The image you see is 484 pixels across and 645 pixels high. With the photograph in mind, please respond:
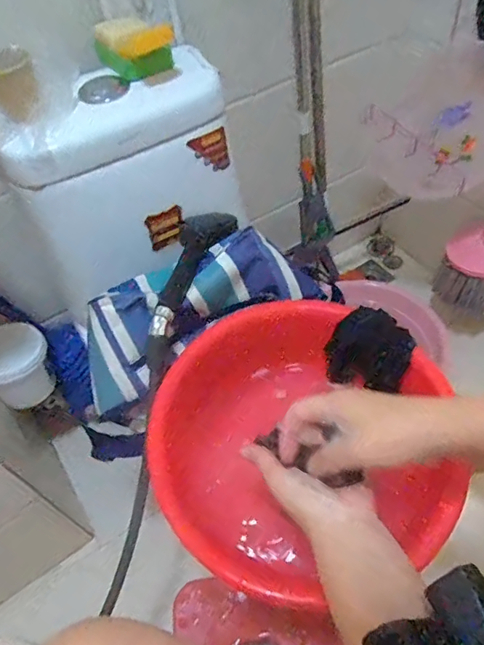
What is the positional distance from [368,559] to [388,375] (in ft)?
0.936

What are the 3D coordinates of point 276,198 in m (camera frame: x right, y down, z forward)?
(0.081, -0.291, 1.118)

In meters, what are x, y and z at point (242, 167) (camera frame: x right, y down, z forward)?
(0.001, -0.355, 1.090)

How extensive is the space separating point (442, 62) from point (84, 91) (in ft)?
2.356

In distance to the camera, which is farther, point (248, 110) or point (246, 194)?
point (246, 194)

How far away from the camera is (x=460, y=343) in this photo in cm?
113.3

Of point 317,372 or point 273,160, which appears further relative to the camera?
point 273,160

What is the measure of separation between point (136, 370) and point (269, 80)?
2.192 ft

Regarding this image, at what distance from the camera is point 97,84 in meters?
0.648

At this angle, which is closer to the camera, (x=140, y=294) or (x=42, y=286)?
(x=140, y=294)

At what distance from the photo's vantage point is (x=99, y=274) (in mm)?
905

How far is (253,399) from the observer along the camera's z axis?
61.5 centimetres

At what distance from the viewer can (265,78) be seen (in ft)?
3.082

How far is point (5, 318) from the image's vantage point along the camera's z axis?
89.5 cm

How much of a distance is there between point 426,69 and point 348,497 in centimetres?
93.3

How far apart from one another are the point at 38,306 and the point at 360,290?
2.416 feet

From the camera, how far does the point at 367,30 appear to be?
96.3 centimetres

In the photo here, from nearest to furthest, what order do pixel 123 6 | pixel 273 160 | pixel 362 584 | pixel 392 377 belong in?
pixel 362 584 < pixel 392 377 < pixel 123 6 < pixel 273 160

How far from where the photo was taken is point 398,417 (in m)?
0.366

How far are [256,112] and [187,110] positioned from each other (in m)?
0.338

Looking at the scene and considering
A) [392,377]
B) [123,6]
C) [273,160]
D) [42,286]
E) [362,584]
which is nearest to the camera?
[362,584]

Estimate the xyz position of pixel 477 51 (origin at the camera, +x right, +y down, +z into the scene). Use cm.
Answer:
(44.7, -51.5, 90.5)

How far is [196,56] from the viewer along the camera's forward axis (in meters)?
0.707
